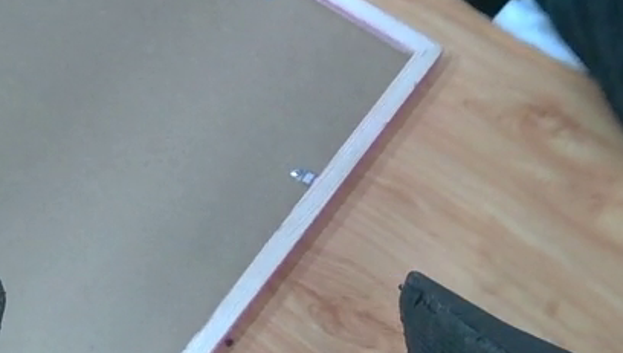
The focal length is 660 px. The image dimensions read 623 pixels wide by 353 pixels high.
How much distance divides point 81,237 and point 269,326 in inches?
5.49

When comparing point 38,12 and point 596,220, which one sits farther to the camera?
point 38,12

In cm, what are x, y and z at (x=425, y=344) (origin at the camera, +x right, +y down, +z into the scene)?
(2.2, 3.3, 13.3)

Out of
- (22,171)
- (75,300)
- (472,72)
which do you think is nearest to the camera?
(75,300)

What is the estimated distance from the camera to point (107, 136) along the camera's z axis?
0.451 metres

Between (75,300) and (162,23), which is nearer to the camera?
(75,300)

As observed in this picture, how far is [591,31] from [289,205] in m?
0.208

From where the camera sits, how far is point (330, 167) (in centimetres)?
43.9

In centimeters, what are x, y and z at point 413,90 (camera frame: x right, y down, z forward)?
(6.7, -5.8, 46.1)

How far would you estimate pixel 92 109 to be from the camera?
0.458 meters

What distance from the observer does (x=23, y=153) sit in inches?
17.57

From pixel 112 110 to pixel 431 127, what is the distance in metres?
0.222

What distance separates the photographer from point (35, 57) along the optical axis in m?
0.471

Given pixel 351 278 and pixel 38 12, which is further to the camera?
pixel 38 12

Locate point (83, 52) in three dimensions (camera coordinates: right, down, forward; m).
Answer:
(-0.170, -0.092, 0.473)

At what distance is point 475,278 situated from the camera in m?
0.425

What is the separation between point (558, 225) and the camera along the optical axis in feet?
1.433

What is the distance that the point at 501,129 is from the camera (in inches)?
18.02

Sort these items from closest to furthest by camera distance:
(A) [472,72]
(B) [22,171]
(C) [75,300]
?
(C) [75,300] → (B) [22,171] → (A) [472,72]

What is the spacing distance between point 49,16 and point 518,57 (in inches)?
13.48

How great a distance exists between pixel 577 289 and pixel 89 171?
0.325 meters

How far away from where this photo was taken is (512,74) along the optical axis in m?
0.471

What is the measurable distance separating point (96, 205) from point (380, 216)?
19.1cm
